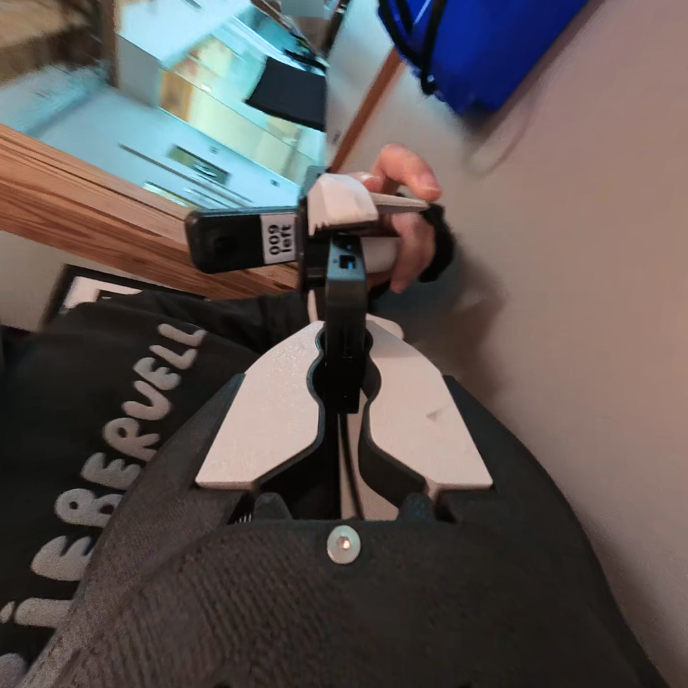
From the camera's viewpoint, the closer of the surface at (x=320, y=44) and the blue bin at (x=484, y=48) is the blue bin at (x=484, y=48).
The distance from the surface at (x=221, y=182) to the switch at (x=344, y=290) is 507.4cm.
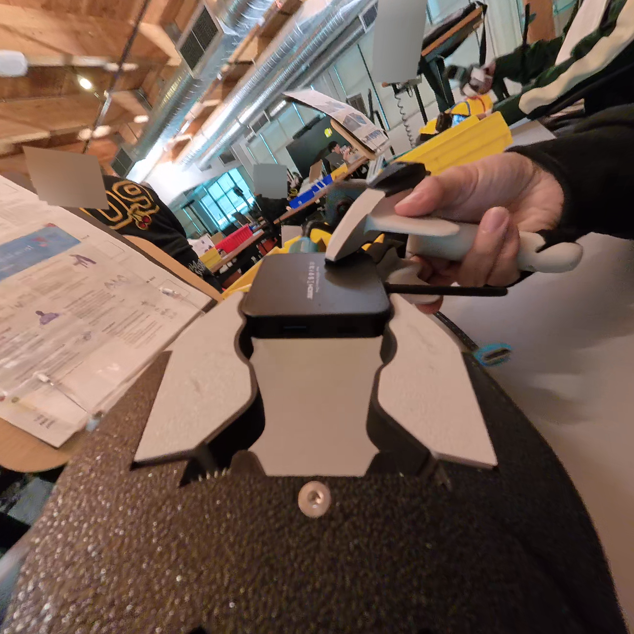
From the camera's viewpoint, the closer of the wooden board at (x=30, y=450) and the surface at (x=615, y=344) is the surface at (x=615, y=344).
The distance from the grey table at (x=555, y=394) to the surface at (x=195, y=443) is 22.2cm.
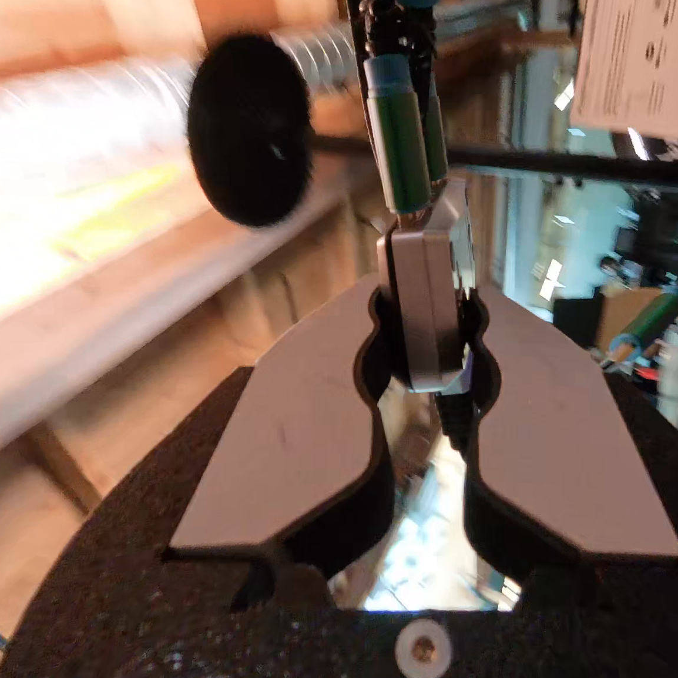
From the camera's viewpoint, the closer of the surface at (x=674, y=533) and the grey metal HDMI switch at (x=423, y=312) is the surface at (x=674, y=533).
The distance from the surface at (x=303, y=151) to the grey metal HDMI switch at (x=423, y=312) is 111.9cm.
